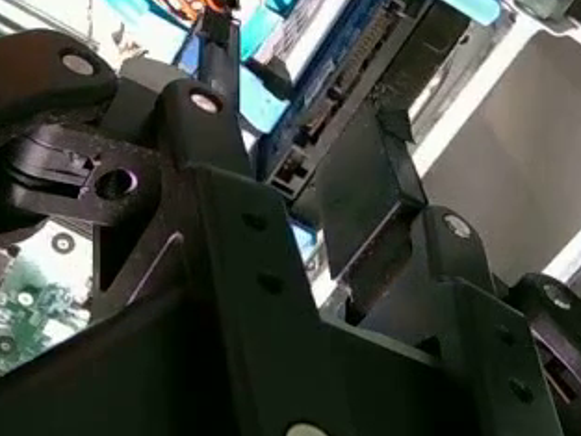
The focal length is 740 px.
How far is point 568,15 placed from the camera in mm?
163

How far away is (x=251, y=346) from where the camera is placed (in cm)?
7.3

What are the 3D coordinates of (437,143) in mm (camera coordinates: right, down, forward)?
(35, -18, 179)

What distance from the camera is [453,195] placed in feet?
0.970

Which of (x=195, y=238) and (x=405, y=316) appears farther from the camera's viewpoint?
(x=405, y=316)

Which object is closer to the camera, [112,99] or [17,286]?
[112,99]

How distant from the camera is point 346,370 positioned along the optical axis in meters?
0.087

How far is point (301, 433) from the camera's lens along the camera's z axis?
0.068 metres

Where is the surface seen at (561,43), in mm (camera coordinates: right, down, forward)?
(97, -63, 263)

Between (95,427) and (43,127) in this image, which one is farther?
(43,127)

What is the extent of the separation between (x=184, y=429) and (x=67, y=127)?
0.151 ft

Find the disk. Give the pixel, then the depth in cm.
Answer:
[355, 73], 17.1 cm

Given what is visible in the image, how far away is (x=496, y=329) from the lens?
98 millimetres

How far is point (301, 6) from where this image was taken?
7.98 inches

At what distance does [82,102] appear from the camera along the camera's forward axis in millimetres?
99

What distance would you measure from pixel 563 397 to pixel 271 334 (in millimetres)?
58

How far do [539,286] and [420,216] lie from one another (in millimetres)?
22

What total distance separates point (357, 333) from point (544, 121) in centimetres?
18.3
